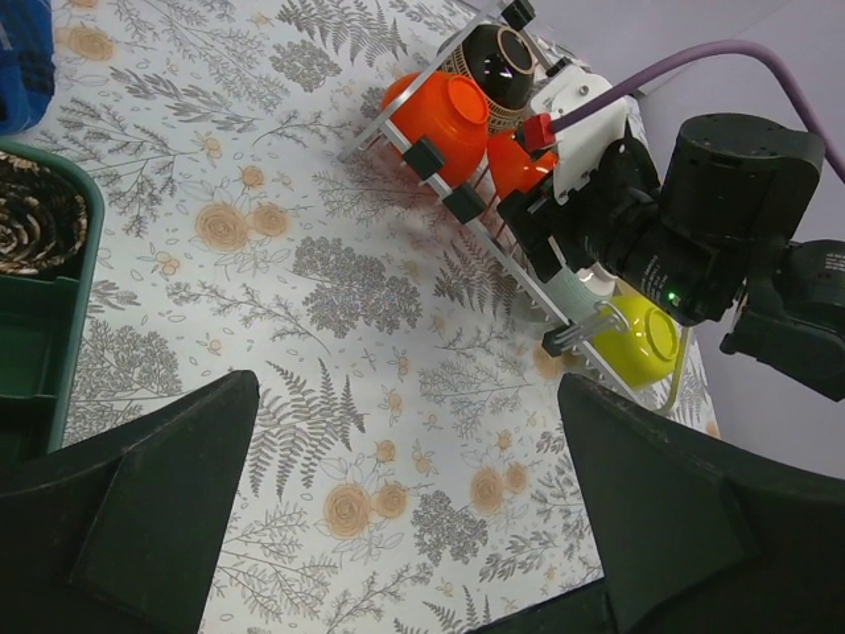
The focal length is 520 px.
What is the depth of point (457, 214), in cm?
46.3
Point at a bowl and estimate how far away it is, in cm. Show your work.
Position in the image: (446, 112)
Edge pixels: (420, 87), (482, 157)
Size in the image = sqrt((482 - 420)**2 + (157 - 87)**2) = 94 px
Real size ~ 8.3 cm
Distance = focal length * real size / size in the image = 520 * 8.3 / 94 = 45.9 cm
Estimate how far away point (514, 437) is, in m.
0.518
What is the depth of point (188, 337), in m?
0.361
